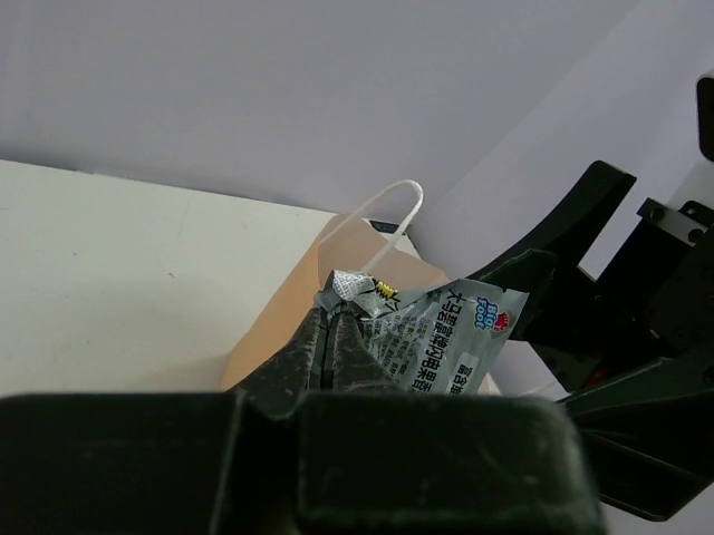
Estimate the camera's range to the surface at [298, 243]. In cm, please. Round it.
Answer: 78
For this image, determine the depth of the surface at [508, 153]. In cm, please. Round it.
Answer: 93
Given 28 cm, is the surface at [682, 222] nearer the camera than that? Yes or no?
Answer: Yes
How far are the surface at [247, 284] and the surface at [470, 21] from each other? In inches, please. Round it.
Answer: 20
